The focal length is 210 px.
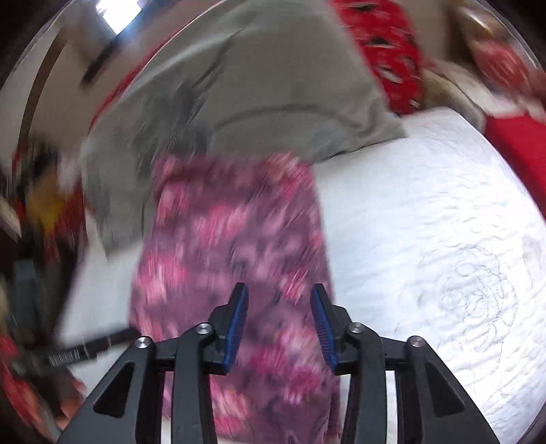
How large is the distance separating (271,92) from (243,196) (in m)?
0.12

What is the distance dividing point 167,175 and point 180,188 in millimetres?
30

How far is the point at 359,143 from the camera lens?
235 mm

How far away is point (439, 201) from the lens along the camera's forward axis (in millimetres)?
168

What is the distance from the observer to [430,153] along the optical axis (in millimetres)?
201

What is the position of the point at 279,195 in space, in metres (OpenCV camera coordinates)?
(0.003, -0.035, 0.210)

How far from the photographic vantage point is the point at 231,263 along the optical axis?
0.18m

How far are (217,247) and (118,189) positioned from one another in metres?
0.24

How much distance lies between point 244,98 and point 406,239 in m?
0.21

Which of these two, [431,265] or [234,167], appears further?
[234,167]

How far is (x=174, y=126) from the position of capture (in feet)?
0.70

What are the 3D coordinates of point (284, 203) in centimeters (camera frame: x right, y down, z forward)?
(0.9, -2.7, 20.3)

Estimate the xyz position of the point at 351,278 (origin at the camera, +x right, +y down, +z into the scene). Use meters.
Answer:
(0.063, 0.039, 0.162)

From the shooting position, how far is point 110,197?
29.7 centimetres

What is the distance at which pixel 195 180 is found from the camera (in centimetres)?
23.3

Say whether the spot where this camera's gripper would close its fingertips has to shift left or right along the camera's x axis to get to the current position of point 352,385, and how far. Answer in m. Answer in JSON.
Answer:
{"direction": "right", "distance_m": 0.025}

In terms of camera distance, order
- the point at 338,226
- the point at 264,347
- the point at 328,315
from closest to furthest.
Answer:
1. the point at 328,315
2. the point at 264,347
3. the point at 338,226

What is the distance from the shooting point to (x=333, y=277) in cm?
17.0

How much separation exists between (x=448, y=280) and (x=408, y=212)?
0.08 m

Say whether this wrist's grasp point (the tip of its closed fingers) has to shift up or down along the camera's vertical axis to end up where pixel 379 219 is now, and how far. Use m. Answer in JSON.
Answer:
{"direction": "up", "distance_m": 0.048}

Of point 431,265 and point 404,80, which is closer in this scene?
point 431,265

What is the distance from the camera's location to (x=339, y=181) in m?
0.22

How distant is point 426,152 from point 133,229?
47.9 centimetres

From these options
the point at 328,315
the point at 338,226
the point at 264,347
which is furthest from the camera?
the point at 338,226

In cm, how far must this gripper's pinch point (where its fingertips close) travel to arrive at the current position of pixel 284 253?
4.8

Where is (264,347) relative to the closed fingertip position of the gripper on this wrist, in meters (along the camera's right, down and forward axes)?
(-0.009, 0.047, 0.004)
